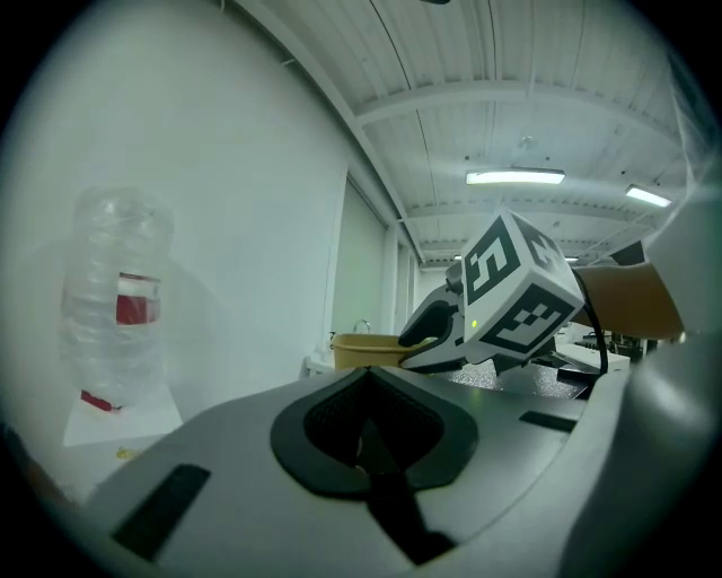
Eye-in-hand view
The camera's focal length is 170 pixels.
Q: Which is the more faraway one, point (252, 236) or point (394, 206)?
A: Point (394, 206).
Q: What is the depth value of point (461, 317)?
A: 154 millimetres.
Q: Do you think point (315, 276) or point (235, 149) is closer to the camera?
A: Point (235, 149).
